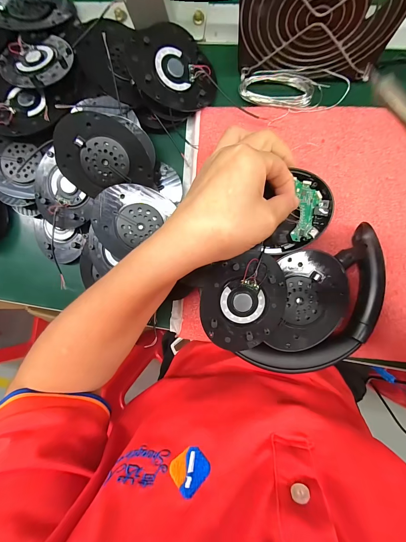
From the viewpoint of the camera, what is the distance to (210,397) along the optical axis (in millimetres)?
233

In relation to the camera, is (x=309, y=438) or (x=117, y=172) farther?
(x=117, y=172)

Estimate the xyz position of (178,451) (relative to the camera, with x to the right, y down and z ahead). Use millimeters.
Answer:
(-18, 132, 182)

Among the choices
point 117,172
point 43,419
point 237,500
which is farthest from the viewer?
point 117,172

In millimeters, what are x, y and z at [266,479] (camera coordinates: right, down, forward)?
(43, 142, 170)

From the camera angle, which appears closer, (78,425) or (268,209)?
(268,209)

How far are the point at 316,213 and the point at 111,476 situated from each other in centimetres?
25.5

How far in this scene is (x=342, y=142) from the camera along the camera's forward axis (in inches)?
9.24

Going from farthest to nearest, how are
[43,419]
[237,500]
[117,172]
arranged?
[117,172] > [43,419] > [237,500]

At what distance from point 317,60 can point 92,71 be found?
218 millimetres

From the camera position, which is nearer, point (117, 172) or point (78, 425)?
point (78, 425)

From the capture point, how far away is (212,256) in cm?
16.7

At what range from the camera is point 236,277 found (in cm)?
20.9

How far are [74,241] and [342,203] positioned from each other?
273mm

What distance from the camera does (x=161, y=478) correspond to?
0.546 ft

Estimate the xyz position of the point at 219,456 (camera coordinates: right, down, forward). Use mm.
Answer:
(12, 132, 178)

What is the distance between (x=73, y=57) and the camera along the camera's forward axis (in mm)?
245

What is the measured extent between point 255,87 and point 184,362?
34.3 centimetres

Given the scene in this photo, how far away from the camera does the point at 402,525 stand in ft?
0.517

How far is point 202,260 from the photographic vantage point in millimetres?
168

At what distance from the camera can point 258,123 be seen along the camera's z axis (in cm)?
24.3

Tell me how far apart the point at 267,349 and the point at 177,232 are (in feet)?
0.430

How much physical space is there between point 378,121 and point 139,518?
356 mm
